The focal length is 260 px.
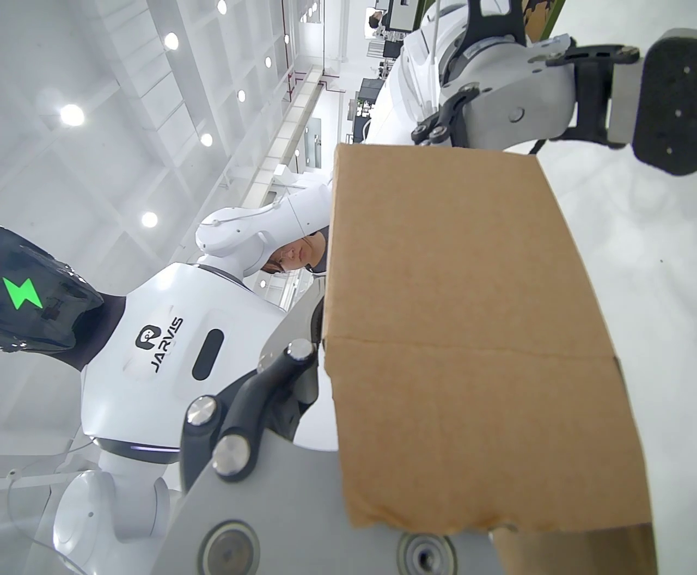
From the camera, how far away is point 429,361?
2.37 inches

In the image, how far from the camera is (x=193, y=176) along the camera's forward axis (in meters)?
5.02

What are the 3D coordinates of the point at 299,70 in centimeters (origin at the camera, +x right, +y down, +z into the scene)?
(-109.7, -568.7, 698.3)

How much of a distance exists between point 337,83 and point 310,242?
7573 millimetres

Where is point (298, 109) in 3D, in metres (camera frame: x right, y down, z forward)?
(-1.061, -4.299, 6.626)

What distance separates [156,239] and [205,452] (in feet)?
17.93

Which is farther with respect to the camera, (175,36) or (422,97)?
(175,36)

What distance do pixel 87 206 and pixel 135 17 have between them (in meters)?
2.85

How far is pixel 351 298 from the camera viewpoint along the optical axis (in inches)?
2.74

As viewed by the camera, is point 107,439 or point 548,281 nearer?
point 548,281

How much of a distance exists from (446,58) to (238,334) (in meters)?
0.40

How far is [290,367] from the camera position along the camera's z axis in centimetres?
7.7

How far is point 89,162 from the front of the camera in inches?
137.74

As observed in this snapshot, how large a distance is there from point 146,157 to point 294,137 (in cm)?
342.8

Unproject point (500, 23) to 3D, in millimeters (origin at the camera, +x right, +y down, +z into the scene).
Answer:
(111, -172, 160)

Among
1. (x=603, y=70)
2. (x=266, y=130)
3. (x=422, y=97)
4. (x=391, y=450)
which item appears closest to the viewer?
(x=391, y=450)

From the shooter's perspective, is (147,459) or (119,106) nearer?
(147,459)

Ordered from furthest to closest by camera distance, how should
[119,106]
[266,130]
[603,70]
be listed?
[266,130]
[119,106]
[603,70]

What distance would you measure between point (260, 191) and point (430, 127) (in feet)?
20.90

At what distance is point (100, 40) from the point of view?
3119 millimetres

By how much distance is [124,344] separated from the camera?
331 mm

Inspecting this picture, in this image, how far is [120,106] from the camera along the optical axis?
145.31 inches

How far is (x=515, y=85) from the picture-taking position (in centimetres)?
13.2
